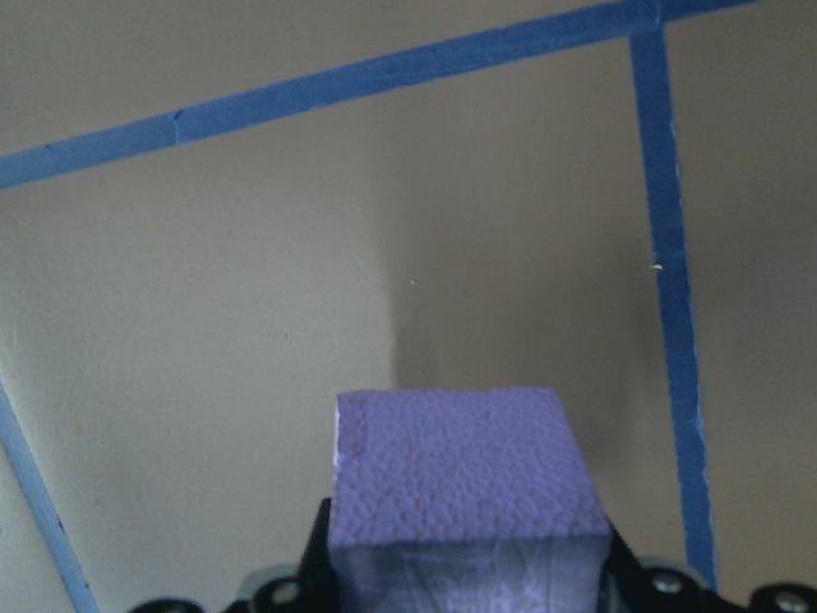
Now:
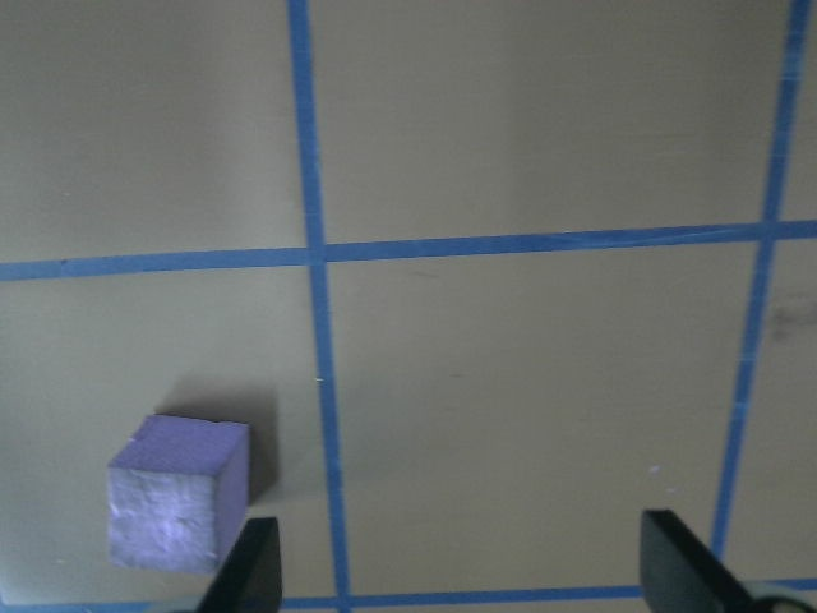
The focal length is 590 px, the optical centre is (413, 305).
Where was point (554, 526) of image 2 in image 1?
out of view
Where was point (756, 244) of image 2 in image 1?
out of view
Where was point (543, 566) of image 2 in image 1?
out of view
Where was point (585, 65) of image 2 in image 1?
out of view
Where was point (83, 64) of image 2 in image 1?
out of view
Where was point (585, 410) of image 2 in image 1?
out of view
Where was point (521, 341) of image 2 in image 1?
out of view
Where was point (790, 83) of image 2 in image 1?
out of view
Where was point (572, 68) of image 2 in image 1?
out of view
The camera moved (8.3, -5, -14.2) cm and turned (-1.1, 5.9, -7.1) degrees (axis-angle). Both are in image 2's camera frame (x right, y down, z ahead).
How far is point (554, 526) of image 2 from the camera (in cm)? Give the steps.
In image 1: out of view, so can't triangulate
Depth: about 36.3 cm
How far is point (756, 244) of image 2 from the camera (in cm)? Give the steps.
In image 1: out of view, so can't triangulate
Depth: about 30.7 cm
